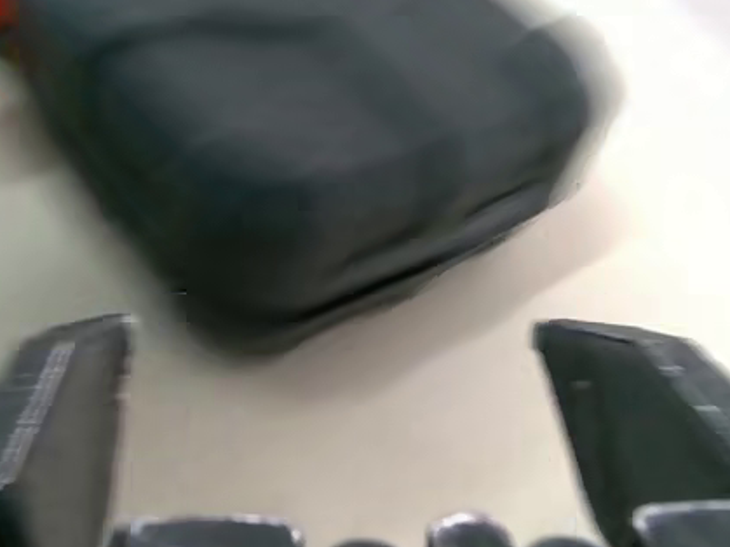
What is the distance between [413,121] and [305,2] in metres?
0.04

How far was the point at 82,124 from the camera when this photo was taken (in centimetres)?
16.7

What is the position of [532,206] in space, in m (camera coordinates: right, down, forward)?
(0.046, -0.018, 0.200)

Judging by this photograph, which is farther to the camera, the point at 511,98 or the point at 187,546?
the point at 511,98

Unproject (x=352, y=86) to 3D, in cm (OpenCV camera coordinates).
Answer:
(-0.3, -4.4, 16.7)

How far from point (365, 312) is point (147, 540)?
145 millimetres

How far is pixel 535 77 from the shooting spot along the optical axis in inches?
7.57

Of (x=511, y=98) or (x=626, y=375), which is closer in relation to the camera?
(x=626, y=375)

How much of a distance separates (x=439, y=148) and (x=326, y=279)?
0.04 meters

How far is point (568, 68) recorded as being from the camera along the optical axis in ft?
0.66

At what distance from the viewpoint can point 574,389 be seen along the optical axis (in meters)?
0.10

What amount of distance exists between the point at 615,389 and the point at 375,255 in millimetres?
87

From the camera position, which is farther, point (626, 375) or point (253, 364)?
point (253, 364)

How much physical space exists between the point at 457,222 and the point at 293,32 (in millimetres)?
62

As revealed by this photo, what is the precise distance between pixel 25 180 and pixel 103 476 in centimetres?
14.6

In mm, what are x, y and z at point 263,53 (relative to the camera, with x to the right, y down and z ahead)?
(-24, -52, 165)

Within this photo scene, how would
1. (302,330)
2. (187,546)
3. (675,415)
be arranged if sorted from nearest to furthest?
1. (187,546)
2. (675,415)
3. (302,330)

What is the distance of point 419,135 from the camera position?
0.16 meters

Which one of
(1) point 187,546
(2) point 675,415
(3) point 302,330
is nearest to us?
(1) point 187,546

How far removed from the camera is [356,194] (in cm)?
15.1

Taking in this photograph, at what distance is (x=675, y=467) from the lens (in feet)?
0.24

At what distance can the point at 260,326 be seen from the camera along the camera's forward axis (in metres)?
0.17

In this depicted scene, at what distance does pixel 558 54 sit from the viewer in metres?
0.20
